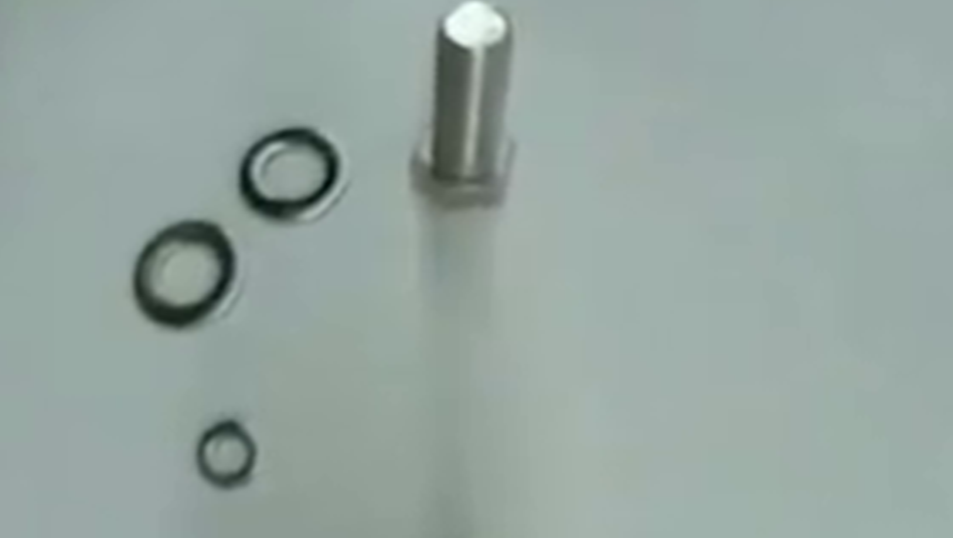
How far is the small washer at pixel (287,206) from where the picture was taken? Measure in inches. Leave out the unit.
8.8
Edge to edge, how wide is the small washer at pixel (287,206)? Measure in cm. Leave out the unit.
3.5
